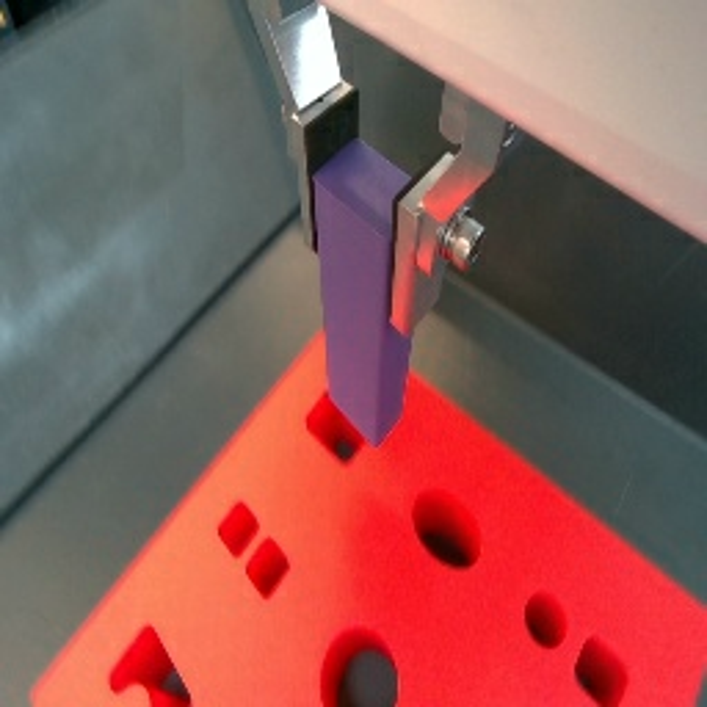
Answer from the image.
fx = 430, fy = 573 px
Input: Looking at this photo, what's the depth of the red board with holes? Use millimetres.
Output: approx. 223 mm
